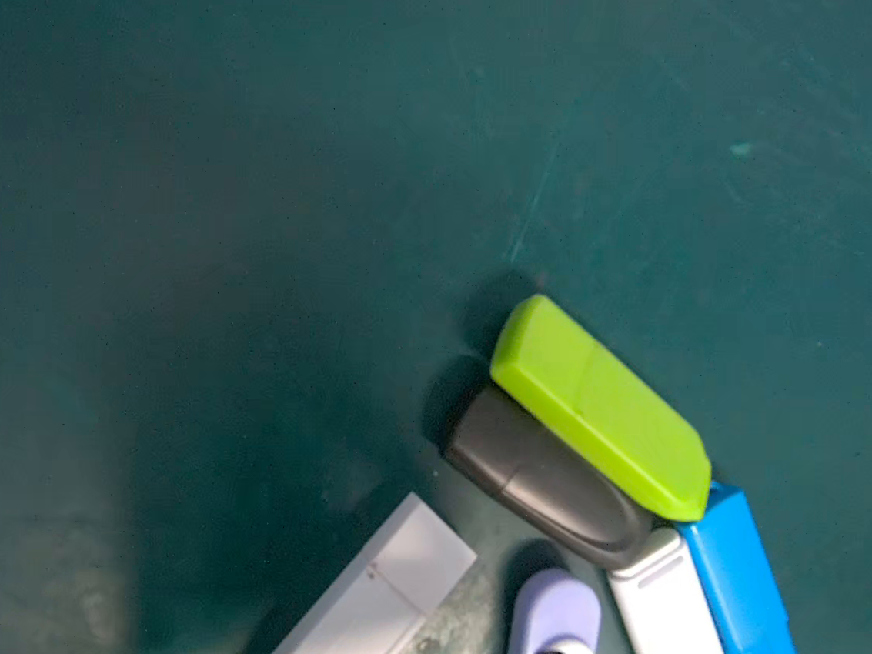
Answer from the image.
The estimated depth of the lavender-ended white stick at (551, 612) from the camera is 112mm.
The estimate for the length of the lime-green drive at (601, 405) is 57mm.
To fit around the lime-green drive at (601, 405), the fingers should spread 20mm.
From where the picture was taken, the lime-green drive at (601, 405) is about 102mm away.
